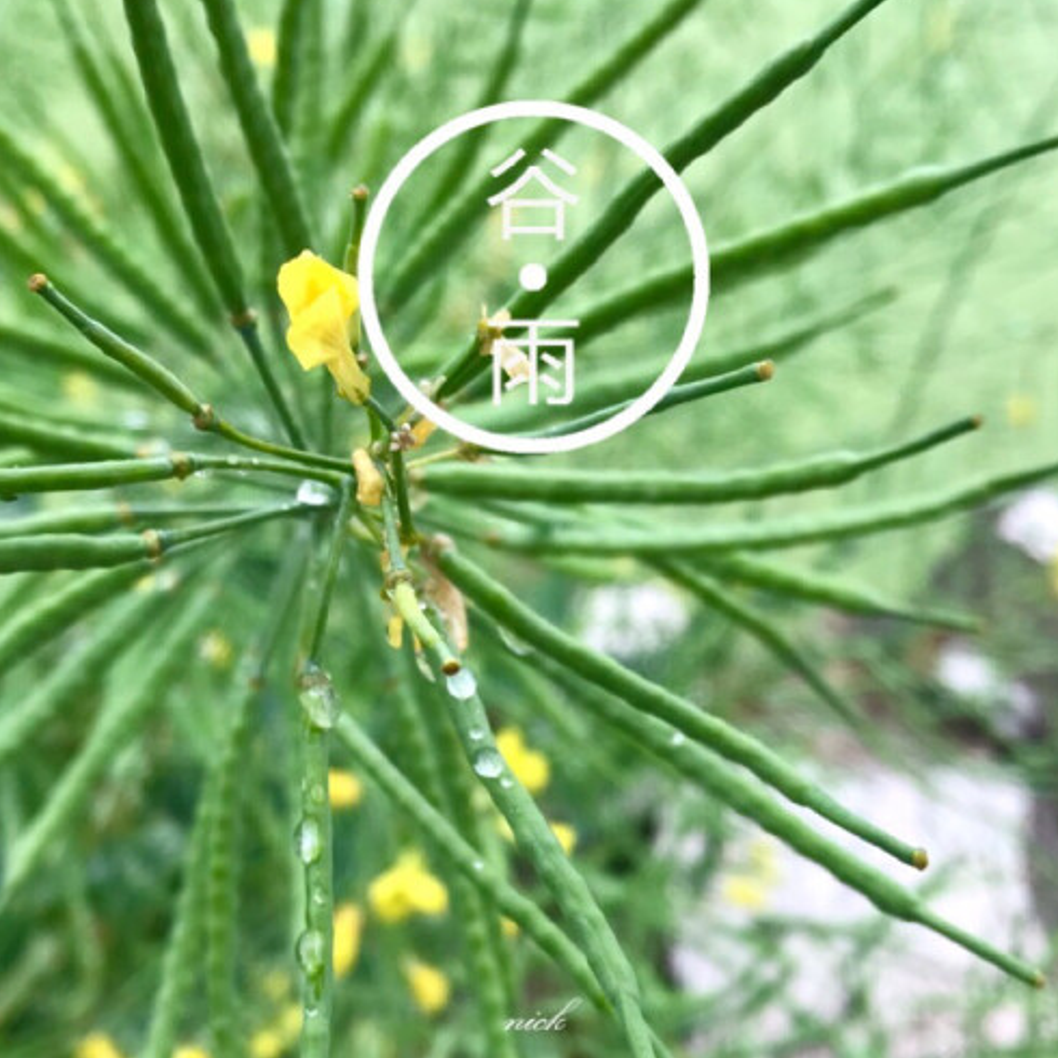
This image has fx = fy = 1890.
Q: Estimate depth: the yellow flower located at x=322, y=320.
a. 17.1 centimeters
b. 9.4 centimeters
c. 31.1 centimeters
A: a
